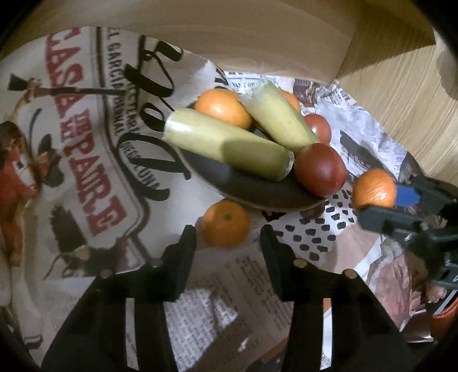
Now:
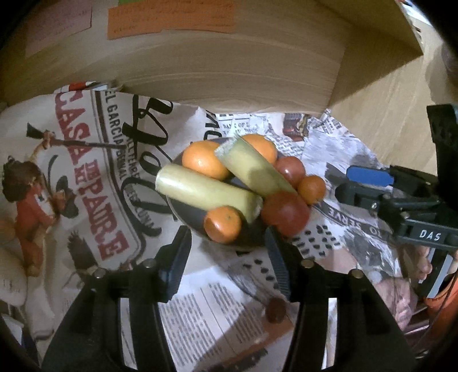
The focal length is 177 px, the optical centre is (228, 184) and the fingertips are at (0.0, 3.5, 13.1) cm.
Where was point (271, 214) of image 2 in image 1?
[306, 170]
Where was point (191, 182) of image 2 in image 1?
[210, 128]
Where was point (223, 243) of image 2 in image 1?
[248, 202]
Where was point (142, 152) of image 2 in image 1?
[143, 103]
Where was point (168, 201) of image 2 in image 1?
[180, 154]
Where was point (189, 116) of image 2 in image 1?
[198, 68]
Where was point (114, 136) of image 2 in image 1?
[113, 79]
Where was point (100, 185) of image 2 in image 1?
[90, 143]
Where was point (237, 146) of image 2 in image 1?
[268, 89]
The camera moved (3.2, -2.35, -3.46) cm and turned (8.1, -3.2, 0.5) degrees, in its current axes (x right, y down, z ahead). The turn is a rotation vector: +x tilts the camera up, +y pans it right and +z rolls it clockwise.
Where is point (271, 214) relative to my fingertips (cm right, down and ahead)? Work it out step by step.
Same point in image 1: (306, 170)
Lens distortion: too large to triangulate
Depth by eye ≈ 16.3 cm
Right of the camera ≈ 4.1 cm
Down from the camera ≈ 2.9 cm
From the fingertips = (right, down, depth) - fingertips = (4.1, 2.9, 16.3) - (0.0, 3.5, 13.1) = (4.1, -0.6, 3.2) cm
Would the fingertips close on that exact spot? no
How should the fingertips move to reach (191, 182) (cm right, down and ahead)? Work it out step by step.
Same point in image 1: (210, 128)
Lens distortion: small
Corrected for the turn = (210, 128) rotated by (-8.1, 3.2, -0.5) degrees = (220, 155)
Disparity in x = 220 - 191 = 29 px
Pixels from centre = 220 - 228 = -8 px
Depth = (focal length * move right - pixels from centre * move ahead) / disparity = (177 * 3.2 - (-8) * (-3.46)) / 29 = (566.4 - 27.68) / 29 = 538.72 / 29 = 18.6 cm
Right of the camera ≈ -4.1 cm
Down from the camera ≈ -0.2 cm
From the fingertips = (right, down, depth) - fingertips = (-4.1, -0.2, 18.6) - (0.0, 3.5, 13.1) = (-4.1, -3.7, 5.5) cm
Would the fingertips close on that exact spot? no
